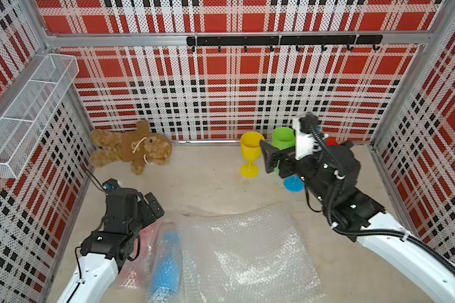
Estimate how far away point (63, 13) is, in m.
0.866
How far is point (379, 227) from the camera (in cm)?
51.0
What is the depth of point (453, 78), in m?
0.858
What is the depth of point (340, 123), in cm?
122.3
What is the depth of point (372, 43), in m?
0.900
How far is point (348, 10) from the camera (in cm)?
86.6
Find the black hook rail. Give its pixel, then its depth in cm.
(297, 40), 90.1 cm
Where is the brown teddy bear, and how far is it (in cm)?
(139, 147), 111.5 cm
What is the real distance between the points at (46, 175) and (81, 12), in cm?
50.8
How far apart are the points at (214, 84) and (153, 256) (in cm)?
63.0
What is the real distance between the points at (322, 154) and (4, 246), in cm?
80.5
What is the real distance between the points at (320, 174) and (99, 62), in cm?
83.0
